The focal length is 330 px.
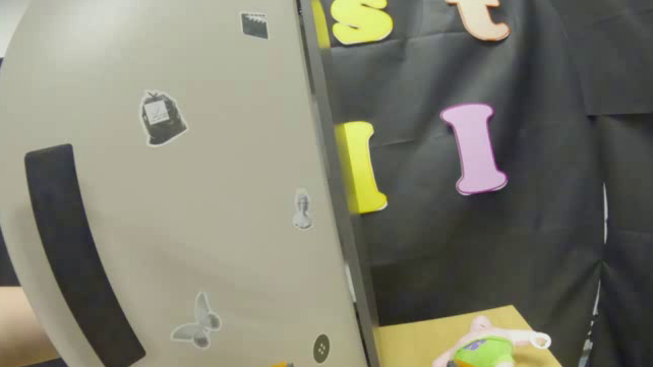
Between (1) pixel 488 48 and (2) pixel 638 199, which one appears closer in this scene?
(2) pixel 638 199

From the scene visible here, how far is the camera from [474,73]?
0.823 meters

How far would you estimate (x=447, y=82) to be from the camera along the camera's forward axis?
841 mm

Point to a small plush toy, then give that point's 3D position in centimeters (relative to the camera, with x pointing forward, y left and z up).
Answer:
(492, 347), at (44.0, -28.5, -31.1)

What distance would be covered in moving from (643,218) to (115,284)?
1.070 m

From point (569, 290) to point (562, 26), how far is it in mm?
984

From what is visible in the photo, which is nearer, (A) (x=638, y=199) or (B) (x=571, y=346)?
(A) (x=638, y=199)

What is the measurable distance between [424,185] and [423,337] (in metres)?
0.451

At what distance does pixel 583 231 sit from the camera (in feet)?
2.445

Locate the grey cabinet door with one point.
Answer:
(192, 174)

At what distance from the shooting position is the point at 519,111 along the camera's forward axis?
2.593 feet

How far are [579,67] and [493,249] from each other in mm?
722

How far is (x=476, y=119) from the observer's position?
32.17 inches

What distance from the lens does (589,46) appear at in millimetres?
662

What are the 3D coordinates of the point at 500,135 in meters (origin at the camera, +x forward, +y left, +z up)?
(0.801, -0.468, 0.169)

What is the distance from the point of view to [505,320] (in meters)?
0.649

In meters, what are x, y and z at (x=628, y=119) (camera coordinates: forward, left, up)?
(0.600, -0.808, 0.266)

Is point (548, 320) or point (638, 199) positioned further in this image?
point (548, 320)

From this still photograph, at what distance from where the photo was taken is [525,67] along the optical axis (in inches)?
30.64
